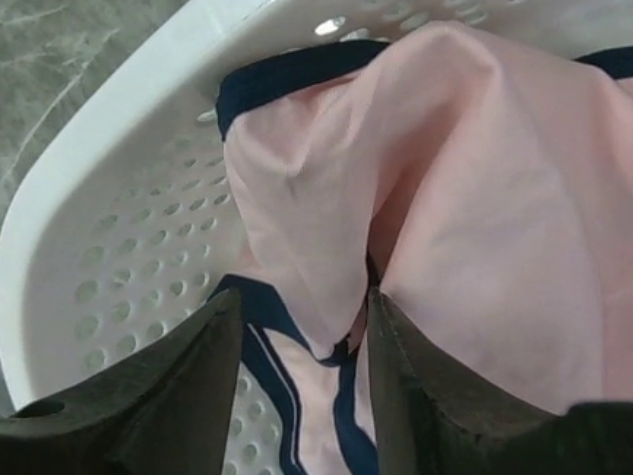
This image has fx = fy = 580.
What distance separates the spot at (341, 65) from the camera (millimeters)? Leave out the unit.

121

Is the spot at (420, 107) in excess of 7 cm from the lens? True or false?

True.

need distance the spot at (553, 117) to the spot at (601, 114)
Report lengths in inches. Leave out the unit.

0.8

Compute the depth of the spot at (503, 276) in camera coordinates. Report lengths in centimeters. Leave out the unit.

13.5

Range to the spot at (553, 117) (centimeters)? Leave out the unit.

13.3

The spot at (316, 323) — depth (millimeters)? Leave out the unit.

168

